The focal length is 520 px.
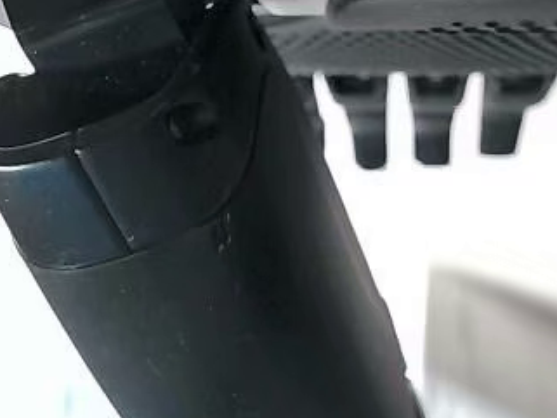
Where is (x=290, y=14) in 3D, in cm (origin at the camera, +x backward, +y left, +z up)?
(-7.6, -0.2, 2.7)

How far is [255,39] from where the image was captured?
6.5cm

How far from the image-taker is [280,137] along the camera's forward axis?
6.4cm

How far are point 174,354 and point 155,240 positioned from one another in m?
0.014

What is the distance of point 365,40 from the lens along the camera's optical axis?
0.091 meters

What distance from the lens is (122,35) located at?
0.190 feet

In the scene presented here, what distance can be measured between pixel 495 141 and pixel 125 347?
16.9 centimetres

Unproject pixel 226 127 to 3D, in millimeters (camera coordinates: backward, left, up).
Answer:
(-60, 5, 9)

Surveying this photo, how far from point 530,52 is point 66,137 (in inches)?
3.10

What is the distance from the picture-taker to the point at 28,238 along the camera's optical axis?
6.0 centimetres

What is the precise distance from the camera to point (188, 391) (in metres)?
0.063

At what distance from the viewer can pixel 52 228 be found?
60 mm

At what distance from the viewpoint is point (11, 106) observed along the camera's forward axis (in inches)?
2.45

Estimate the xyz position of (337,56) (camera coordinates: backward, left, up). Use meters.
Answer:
(-0.103, -0.012, 0.030)

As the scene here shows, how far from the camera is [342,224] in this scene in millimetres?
71
